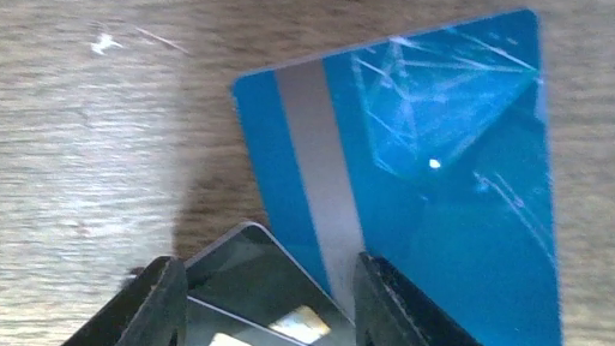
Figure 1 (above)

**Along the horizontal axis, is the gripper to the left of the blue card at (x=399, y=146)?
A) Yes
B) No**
A

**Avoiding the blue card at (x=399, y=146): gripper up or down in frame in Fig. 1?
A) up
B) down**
B

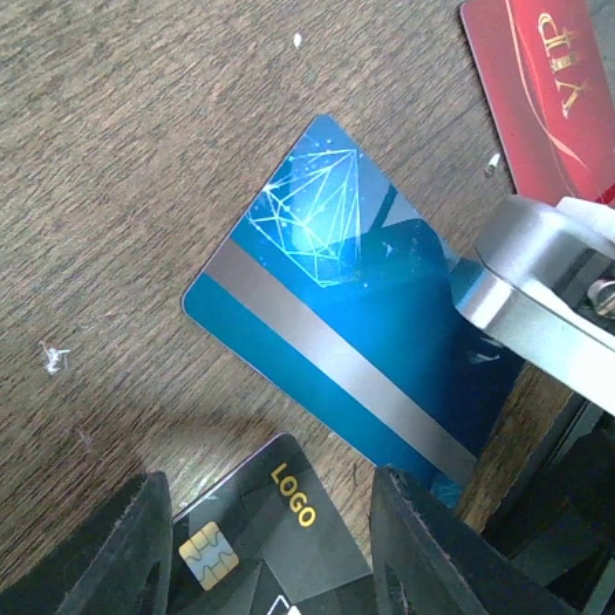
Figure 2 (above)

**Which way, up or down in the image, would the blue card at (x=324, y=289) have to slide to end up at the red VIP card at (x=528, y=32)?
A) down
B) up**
B

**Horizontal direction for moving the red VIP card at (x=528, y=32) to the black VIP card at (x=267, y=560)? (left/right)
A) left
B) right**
A

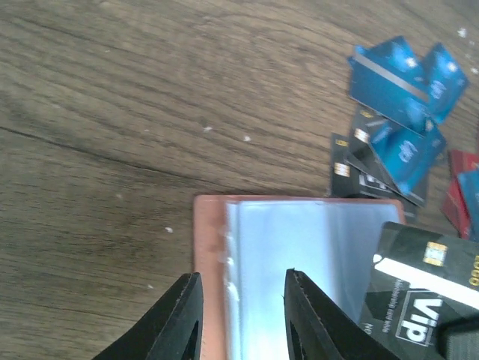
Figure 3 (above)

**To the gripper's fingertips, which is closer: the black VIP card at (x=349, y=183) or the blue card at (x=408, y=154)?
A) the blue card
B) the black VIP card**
B

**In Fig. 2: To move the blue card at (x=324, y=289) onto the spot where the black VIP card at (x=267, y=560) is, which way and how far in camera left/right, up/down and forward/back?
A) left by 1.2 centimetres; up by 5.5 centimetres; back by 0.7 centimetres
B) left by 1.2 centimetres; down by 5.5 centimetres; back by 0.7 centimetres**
B

